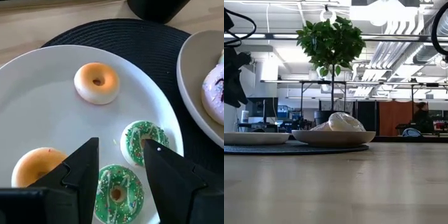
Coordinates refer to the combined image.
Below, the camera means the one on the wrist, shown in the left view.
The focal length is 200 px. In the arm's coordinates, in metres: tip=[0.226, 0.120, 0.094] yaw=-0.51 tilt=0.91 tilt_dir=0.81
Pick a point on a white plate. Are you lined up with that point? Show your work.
White plate: pixel (25, 118)
Where the gripper would land if it went straight down: (87, 183)
Error right in the picture ≈ -0.066 m
Error up in the picture ≈ 0.056 m
Picture right, in the arm's axes = (cos(yaw), sin(yaw)) = (cos(-0.51), sin(-0.51)) = (0.873, -0.488)
Picture up, in the arm's axes = (-sin(yaw), cos(yaw)) = (0.488, 0.873)
Move = error right * picture right + error up * picture up = -0.066 * (0.873, -0.488) + 0.056 * (0.488, 0.873) = (-0.030, 0.081) m
Target = tip + move = (0.226, 0.120) + (-0.030, 0.081) = (0.196, 0.201) m
Length of the move = sqrt((-0.030)^2 + 0.081^2) = 0.086 m
Lined up (within 0.02 m)? 0.086 >= 0.02, so no
